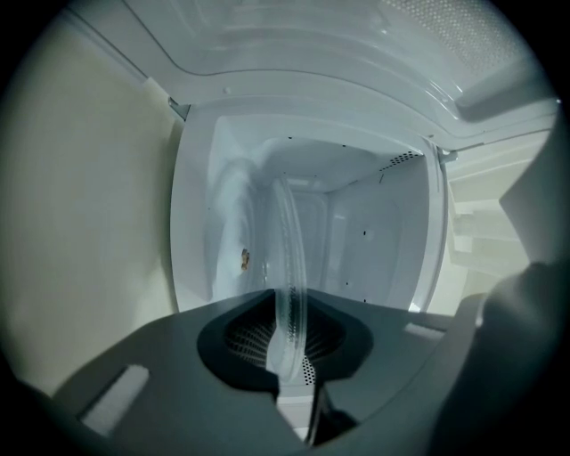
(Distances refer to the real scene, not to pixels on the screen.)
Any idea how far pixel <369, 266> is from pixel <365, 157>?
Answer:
15.5 centimeters
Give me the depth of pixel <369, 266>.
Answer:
18.1 centimeters
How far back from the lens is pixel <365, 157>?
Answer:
12.8 centimeters
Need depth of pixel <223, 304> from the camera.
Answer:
7.0 centimeters
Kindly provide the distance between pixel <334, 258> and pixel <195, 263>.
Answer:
29.1 centimeters
